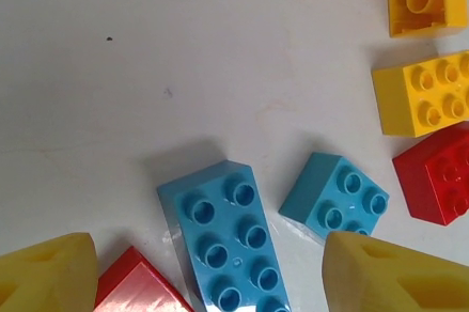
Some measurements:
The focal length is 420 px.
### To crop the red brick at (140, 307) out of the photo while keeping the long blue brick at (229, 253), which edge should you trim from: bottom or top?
bottom

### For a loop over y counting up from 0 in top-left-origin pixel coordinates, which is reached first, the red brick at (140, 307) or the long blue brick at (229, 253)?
the long blue brick

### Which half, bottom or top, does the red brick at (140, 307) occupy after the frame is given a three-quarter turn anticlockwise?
top

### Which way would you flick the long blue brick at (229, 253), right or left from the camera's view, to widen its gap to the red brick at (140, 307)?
right

